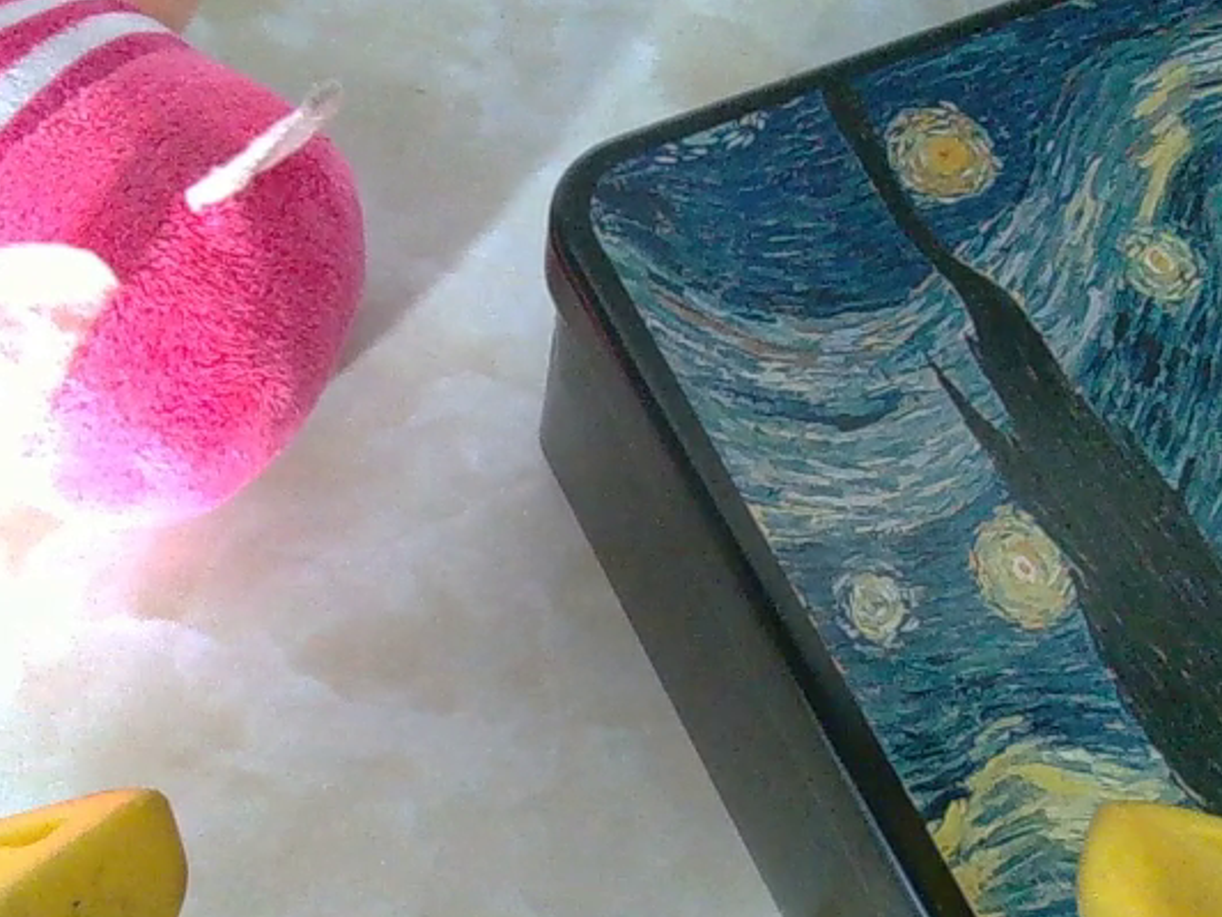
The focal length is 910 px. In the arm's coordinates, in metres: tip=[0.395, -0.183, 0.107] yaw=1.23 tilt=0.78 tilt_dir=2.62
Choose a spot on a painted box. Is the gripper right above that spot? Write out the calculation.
Painted box: pixel (956, 435)
Where the gripper would land: (546, 822)
Error right in the picture ≈ 0.045 m
Error up in the picture ≈ 0.051 m
Picture right, in the arm's axes = (cos(yaw), sin(yaw)) = (cos(1.23), sin(1.23)) = (0.334, 0.942)
Picture up, in the arm's axes = (-sin(yaw), cos(yaw)) = (-0.942, 0.334)
Move = error right * picture right + error up * picture up = 0.045 * (0.334, 0.942) + 0.051 * (-0.942, 0.334) = (-0.033, 0.059) m
New position = tip + move = (0.395, -0.183) + (-0.033, 0.059) = (0.362, -0.124) m
Distance to move = sqrt((-0.033)^2 + 0.059^2) = 0.068 m
Lined up (within 0.02 m)? 0.068 >= 0.02, so no
